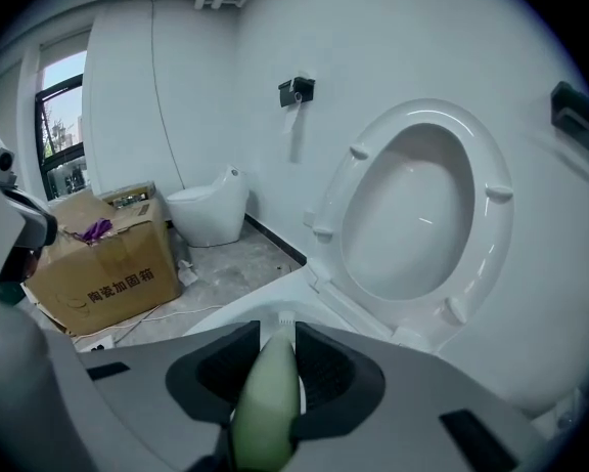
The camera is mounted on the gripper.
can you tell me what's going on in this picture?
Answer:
a gripper is holding a pale green object over a toilet with its seat up, in a white-walled room with a cardboard box and another white toilet-like fixture further back.
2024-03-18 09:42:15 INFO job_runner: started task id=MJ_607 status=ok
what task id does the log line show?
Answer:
the task id is MJ_607.
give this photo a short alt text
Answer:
gripper working at an open toilet
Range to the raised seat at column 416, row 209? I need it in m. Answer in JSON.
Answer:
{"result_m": 0.26}
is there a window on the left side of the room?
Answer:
yes, there is
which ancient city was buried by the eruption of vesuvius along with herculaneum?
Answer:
pompeii
